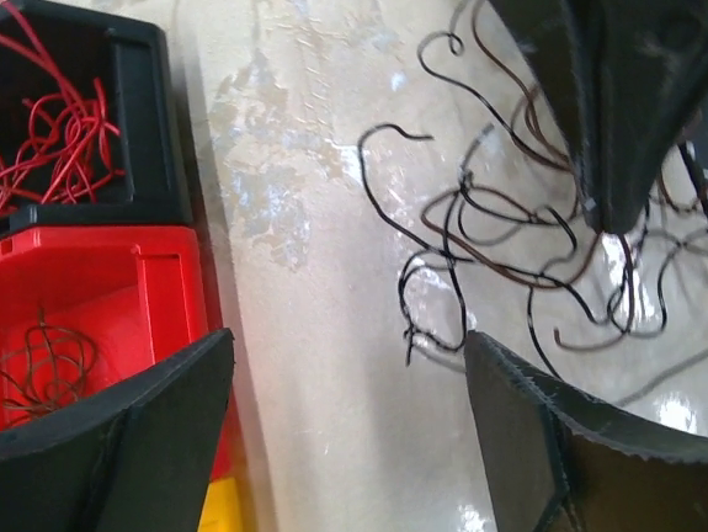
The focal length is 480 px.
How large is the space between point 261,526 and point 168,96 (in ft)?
0.74

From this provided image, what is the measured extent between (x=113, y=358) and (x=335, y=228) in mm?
152

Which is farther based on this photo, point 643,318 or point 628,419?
point 643,318

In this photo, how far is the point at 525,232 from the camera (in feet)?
0.70

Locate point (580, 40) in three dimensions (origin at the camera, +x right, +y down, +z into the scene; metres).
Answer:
(0.048, -0.048, 0.100)

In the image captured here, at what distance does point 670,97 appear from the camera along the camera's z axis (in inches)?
3.97

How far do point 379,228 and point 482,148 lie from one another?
0.205 ft

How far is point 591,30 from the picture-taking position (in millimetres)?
98

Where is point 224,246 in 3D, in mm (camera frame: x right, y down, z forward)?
(-71, -11, 269)

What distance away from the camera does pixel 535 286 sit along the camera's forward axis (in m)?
0.21

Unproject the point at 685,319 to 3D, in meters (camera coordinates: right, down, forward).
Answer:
(0.134, 0.022, 0.187)

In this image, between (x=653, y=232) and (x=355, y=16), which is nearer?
(x=653, y=232)

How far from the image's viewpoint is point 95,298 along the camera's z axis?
29.0 centimetres

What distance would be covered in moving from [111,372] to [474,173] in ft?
0.75

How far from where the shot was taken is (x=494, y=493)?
0.12 meters

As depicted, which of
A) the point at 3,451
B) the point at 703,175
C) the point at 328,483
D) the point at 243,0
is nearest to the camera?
the point at 3,451

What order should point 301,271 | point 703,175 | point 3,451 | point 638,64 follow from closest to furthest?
point 3,451 < point 638,64 < point 703,175 < point 301,271

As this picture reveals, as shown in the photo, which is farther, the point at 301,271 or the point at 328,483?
the point at 301,271

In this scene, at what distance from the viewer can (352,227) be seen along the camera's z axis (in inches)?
9.61

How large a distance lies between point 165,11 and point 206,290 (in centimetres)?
18.7

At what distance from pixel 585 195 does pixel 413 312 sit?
0.343ft

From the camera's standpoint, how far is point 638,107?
0.11 metres

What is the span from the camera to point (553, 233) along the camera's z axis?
0.689 feet
